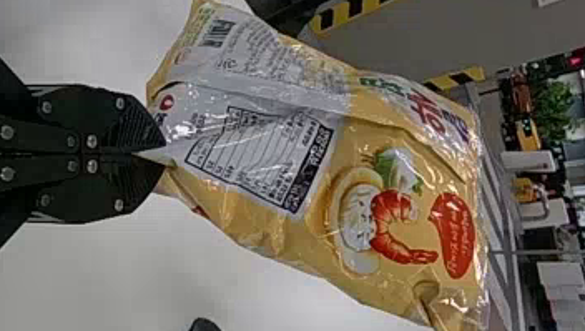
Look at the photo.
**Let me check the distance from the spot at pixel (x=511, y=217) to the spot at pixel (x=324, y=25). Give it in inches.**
316.2 in.

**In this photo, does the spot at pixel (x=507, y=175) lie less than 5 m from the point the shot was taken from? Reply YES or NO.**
NO.

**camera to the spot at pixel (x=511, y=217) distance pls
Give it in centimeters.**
835.5 cm.

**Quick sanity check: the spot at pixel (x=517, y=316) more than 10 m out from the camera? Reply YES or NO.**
NO.

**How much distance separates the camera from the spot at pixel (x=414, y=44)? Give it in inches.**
81.9 in.

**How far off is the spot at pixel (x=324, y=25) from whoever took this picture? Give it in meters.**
2.170 m.

